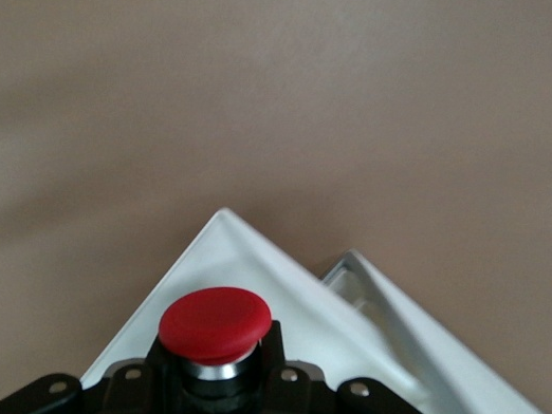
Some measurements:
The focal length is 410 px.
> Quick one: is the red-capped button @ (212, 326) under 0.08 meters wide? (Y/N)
Y.
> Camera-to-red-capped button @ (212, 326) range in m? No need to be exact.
Approximately 0.14 meters.
